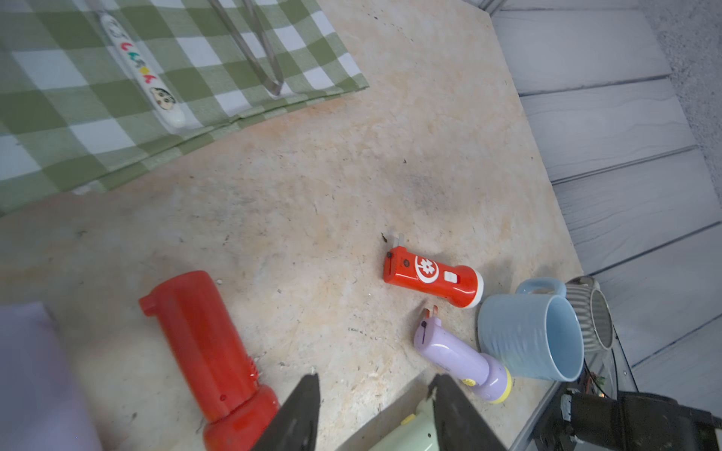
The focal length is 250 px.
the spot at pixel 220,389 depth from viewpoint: 15.4 cm
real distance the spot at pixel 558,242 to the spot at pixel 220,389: 62.5 cm
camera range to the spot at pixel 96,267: 16.0 cm
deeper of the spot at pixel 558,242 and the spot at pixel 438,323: the spot at pixel 558,242
